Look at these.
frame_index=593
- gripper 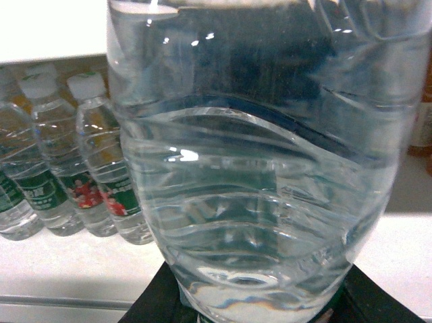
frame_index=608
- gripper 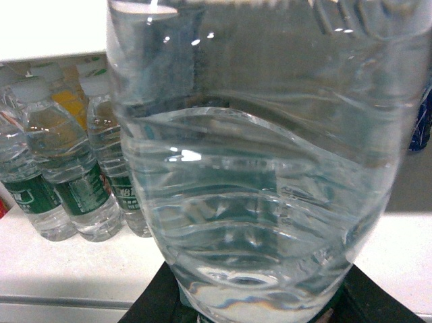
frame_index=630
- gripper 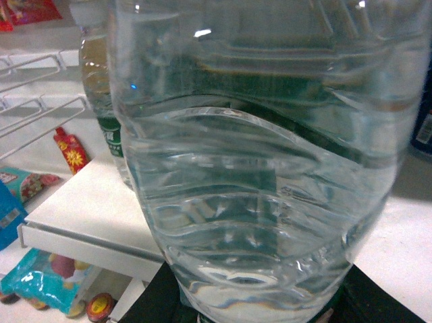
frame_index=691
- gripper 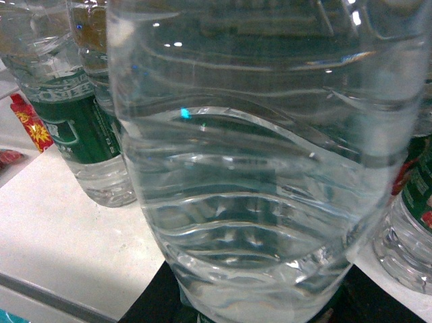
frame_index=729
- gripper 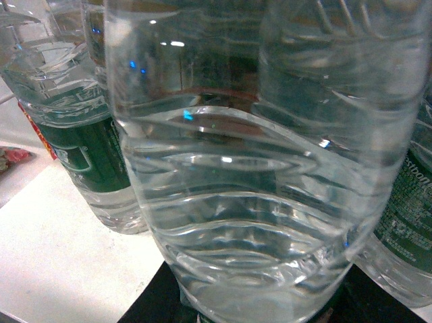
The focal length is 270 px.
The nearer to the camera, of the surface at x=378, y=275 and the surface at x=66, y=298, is the surface at x=378, y=275.
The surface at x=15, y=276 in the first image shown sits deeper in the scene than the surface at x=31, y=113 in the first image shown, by 6.3 centimeters.
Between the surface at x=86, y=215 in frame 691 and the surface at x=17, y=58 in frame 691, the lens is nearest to the surface at x=17, y=58 in frame 691.
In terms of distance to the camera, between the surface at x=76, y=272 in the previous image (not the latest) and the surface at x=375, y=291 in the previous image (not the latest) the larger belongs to the surface at x=76, y=272 in the previous image (not the latest).
